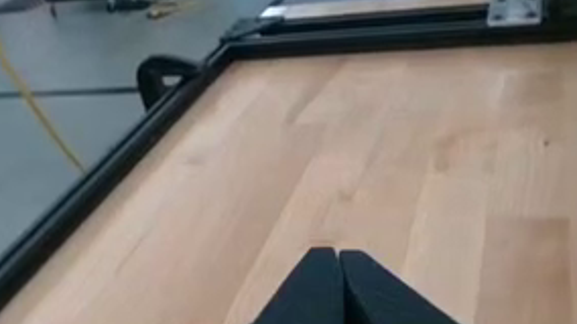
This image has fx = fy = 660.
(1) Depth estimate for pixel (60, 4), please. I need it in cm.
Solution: Roughly 440.5cm
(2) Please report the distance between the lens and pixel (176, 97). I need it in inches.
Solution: Roughly 25.4in
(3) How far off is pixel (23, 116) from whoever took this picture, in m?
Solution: Roughly 2.876m
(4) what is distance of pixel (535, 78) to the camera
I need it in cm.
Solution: Roughly 56.4cm
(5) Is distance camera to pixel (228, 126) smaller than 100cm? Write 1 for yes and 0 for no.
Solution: 1
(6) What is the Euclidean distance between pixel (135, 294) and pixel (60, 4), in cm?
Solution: Roughly 438.7cm
